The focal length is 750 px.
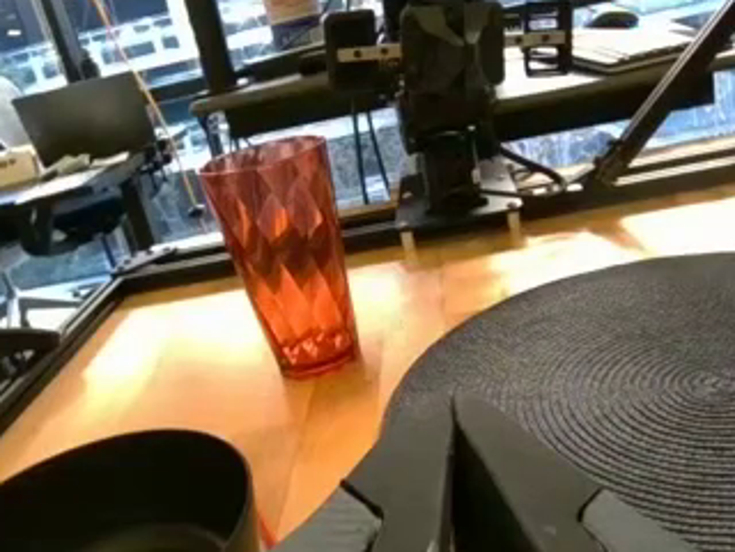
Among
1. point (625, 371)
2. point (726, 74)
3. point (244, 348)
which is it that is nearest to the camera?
point (625, 371)

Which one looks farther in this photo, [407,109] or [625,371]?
[407,109]

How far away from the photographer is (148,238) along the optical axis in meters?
2.38

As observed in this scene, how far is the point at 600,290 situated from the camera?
559 mm

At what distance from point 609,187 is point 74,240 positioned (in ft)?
7.89

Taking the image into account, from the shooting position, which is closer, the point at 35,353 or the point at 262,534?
the point at 262,534

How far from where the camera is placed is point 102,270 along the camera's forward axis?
3461 mm

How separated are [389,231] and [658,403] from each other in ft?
1.36

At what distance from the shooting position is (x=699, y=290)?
0.52 m

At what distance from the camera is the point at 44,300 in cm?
339.6

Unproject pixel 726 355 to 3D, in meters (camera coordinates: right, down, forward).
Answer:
(0.213, 0.047, 0.434)

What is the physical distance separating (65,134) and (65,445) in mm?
1995

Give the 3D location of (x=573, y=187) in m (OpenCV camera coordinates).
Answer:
(0.205, -0.088, 0.742)

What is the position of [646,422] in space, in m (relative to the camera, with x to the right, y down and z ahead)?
(0.150, 0.078, 0.394)

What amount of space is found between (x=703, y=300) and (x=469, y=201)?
0.981 feet

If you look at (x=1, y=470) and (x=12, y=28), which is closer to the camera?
(x=1, y=470)

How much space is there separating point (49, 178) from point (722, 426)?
218.7 centimetres

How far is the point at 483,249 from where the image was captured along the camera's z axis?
70.7 cm

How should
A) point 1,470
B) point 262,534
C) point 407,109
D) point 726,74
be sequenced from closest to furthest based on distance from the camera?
point 262,534 < point 1,470 < point 407,109 < point 726,74

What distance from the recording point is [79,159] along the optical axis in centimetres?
227.3

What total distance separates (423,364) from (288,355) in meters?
0.10

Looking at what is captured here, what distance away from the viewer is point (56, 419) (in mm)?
569

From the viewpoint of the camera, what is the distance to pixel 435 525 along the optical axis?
0.217 feet
